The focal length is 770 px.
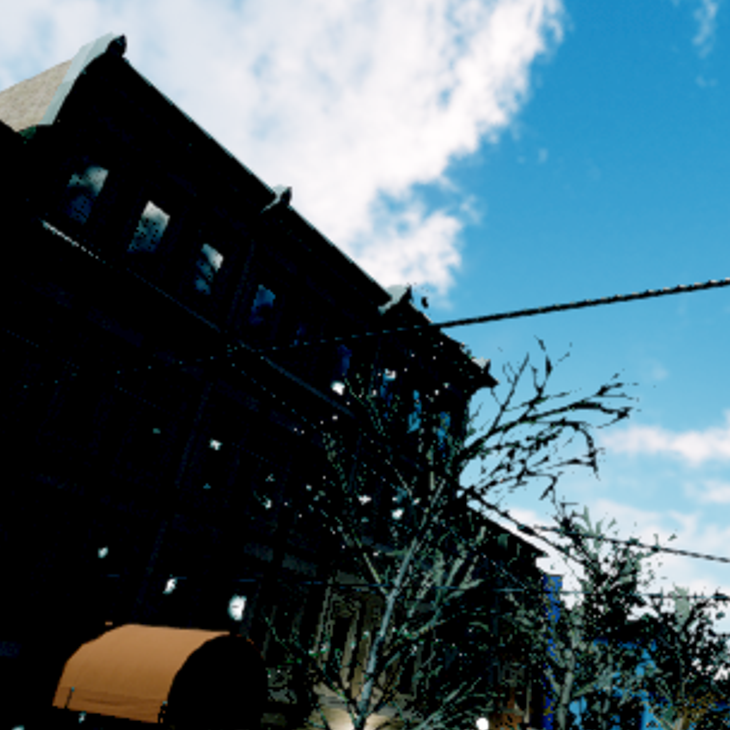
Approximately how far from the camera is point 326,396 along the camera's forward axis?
20.4 meters

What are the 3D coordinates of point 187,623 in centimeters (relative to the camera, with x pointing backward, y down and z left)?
(-1680, 511, 340)

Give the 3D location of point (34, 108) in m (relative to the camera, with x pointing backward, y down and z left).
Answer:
(-16.18, -5.27, 6.47)

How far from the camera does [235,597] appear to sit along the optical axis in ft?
58.5

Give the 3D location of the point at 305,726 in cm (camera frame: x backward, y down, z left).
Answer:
(-1817, 788, 113)

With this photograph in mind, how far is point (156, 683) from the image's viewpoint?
11574 mm

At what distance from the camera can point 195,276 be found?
17668 millimetres

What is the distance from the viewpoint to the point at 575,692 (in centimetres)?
2183

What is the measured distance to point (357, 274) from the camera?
69.7 ft

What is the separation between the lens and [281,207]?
19.0 metres

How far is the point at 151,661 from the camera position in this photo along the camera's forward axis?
39.1 feet

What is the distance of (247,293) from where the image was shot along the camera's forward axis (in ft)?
62.0
